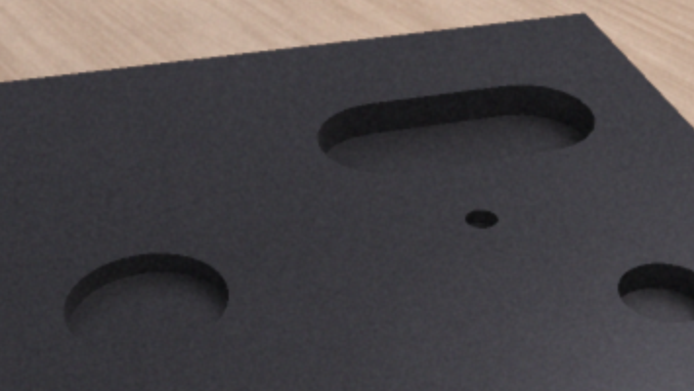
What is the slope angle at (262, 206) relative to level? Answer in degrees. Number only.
0
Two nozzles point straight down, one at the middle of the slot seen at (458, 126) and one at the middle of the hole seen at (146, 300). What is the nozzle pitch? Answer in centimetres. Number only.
11.8
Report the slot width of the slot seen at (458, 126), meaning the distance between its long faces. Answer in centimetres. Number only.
4.2
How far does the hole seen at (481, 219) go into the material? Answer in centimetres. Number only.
0.4
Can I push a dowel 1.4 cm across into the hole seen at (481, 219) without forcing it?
no
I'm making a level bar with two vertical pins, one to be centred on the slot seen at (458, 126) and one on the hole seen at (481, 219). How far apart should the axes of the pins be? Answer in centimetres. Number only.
5.0
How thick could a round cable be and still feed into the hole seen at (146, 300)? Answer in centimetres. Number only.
4.0
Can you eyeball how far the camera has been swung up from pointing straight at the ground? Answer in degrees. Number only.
57
